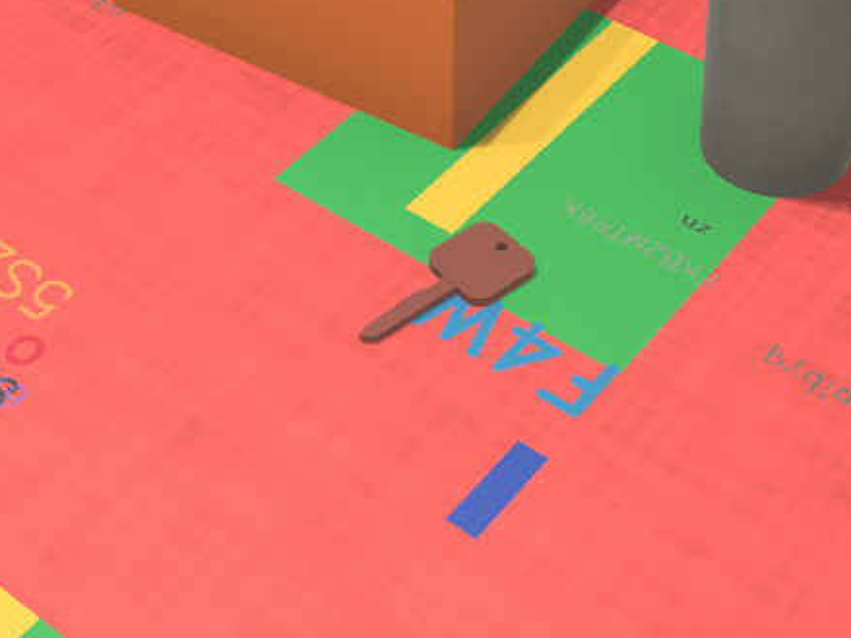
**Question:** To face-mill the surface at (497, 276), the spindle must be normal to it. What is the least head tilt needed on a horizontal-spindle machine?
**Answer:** approx. 89°

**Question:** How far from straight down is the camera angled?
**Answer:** approx. 42°

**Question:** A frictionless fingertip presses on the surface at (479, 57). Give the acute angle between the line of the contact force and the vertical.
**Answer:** approx. 90°

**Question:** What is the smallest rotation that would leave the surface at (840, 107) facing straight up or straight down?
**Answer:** approx. 84°

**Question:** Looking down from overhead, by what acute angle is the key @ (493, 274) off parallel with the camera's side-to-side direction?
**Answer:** approx. 39°

